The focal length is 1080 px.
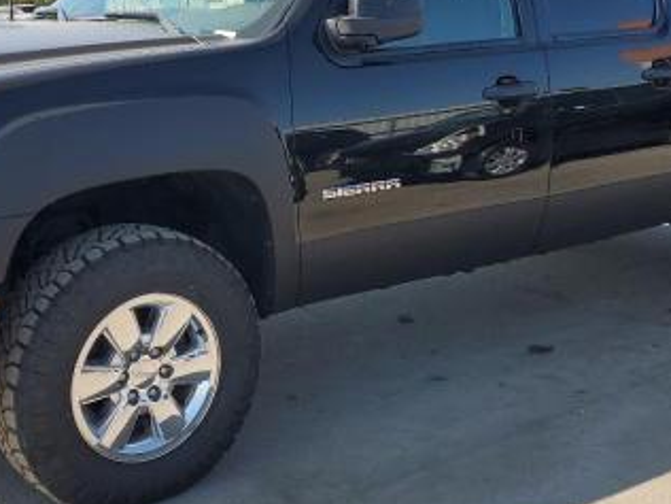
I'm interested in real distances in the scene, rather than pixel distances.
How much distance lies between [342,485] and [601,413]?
115cm

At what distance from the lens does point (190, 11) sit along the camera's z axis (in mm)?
3795

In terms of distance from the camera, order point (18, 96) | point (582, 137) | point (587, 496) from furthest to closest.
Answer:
point (582, 137)
point (587, 496)
point (18, 96)

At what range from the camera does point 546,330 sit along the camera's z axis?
509 cm

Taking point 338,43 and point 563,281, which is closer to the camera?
point 338,43

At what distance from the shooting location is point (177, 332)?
3251 millimetres

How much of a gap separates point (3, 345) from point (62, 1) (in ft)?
6.45

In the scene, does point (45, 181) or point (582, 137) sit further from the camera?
point (582, 137)

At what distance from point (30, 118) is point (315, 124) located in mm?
973

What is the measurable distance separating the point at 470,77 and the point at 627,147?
0.98 meters

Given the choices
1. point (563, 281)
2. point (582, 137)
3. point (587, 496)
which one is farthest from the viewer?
point (563, 281)

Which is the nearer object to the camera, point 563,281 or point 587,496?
point 587,496

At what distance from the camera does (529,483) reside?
139 inches

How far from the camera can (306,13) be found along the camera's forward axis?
3.52 meters

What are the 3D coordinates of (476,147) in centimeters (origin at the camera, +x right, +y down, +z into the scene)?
(51, -38, 394)

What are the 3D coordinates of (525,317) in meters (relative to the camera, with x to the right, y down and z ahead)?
(0.91, 0.31, 5.28)

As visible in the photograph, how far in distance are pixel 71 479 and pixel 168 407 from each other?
14.3 inches

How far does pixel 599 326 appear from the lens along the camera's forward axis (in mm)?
5161

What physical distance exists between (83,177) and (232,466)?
118cm

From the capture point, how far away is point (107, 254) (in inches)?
120

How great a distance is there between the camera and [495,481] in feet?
11.6

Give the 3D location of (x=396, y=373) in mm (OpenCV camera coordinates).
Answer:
(248, 498, 4518)

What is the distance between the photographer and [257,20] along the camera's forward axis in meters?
3.53
